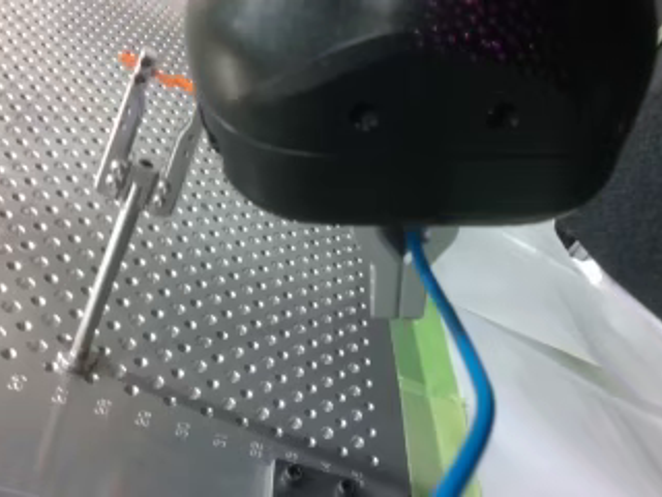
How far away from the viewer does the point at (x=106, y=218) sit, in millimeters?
423
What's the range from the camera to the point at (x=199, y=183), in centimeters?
50.8
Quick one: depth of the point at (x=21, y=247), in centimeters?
36.7
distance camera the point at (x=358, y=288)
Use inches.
19.4
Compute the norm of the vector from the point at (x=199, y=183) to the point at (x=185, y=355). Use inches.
7.4
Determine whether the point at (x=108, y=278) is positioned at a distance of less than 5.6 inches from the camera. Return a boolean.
false
